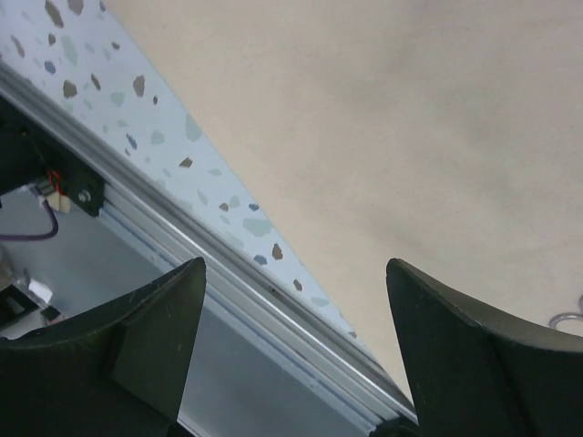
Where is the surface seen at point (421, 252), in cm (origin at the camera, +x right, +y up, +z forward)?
(8.6, -2.0, 25.1)

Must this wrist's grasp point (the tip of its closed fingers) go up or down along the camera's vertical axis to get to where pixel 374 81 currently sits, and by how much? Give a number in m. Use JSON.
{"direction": "up", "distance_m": 0.099}

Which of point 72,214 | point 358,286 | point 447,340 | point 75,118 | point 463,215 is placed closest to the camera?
point 447,340

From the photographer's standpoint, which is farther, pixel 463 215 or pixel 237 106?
pixel 237 106

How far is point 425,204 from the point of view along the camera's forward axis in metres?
0.230

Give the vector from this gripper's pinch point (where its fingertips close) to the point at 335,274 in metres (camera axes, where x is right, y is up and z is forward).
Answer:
(0.032, -0.025, 0.154)

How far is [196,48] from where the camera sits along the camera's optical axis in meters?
0.245

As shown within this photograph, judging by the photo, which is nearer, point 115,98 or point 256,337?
point 115,98

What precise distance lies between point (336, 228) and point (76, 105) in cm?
28.5

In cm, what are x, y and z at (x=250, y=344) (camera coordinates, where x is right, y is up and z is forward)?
(-5.9, -14.7, 43.7)

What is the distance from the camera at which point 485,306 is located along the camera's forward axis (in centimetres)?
9.5

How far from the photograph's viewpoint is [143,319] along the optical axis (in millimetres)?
90

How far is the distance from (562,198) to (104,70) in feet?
1.147

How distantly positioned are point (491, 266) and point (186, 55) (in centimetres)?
25.3

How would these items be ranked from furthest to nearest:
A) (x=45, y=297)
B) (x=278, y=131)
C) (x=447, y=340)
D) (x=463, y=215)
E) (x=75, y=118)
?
(x=45, y=297) > (x=75, y=118) > (x=278, y=131) > (x=463, y=215) > (x=447, y=340)

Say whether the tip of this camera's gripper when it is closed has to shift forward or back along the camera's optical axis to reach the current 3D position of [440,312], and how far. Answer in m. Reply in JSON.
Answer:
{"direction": "back", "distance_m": 0.056}

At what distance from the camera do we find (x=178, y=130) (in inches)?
11.83

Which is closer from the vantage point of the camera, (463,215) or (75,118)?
(463,215)

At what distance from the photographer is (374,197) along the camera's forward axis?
0.244 meters

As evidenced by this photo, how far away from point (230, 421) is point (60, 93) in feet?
1.833

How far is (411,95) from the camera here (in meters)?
0.197

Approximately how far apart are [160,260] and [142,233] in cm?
3.9

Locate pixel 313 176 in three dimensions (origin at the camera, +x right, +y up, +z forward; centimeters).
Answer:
(1.1, 3.5, 25.9)

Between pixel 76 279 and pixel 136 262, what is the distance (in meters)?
0.222

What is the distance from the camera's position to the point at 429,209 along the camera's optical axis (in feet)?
0.755

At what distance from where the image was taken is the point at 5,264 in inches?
28.59

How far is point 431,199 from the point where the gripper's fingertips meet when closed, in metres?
0.119
